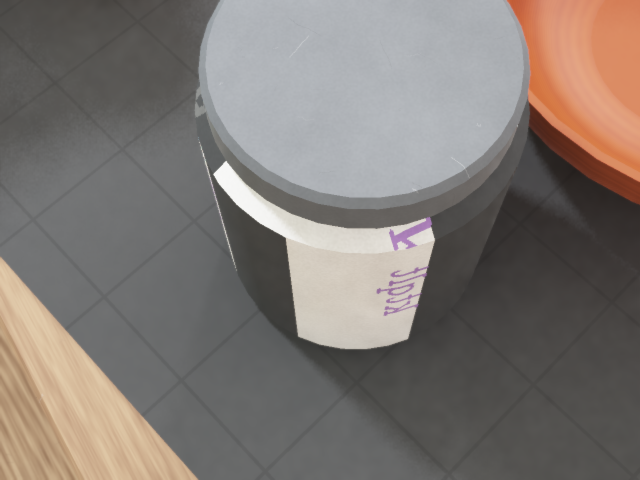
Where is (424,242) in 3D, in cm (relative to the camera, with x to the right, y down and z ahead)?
(2.6, 0.1, 21.5)

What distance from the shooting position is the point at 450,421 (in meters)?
0.288

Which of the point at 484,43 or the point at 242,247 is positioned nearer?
the point at 484,43

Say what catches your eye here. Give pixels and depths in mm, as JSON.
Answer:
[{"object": "jar", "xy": [360, 154], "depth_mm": 203}]

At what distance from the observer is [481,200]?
21.8cm

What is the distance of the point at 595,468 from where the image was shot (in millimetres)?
281

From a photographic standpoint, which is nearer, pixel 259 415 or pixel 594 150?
pixel 594 150

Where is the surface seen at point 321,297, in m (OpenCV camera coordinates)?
(0.000, 0.017, 0.248)

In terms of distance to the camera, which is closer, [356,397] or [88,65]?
[356,397]

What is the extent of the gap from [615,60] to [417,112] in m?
0.166

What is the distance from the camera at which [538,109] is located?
270 millimetres

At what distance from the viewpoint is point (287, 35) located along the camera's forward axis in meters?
0.216

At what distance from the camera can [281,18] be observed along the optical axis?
0.218 m

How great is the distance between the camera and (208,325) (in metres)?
0.302

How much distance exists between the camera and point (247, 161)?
20.3 centimetres

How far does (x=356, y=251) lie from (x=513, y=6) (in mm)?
165

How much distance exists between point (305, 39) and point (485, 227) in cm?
7.2

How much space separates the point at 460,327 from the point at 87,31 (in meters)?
0.192
